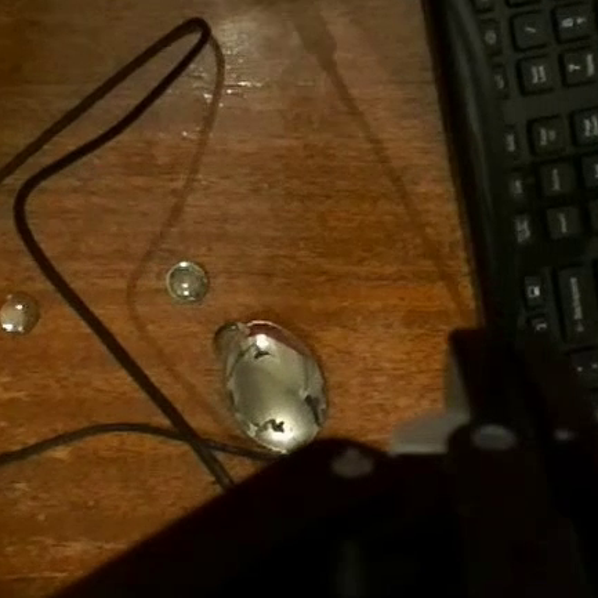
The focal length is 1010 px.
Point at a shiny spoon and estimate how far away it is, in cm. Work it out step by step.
Location: (274, 386)
Endpoints: (225, 396), (322, 370)
Span in pixels = sqrt((322 - 225)**2 + (396 - 370)**2) = 100 px
Physical span ~ 4.5 cm
Depth = focal length * physical span / span in pixels = 1010 * 4.5 / 100 = 45.5 cm
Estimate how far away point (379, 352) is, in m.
0.469
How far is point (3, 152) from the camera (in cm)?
45.8
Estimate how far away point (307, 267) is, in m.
0.465
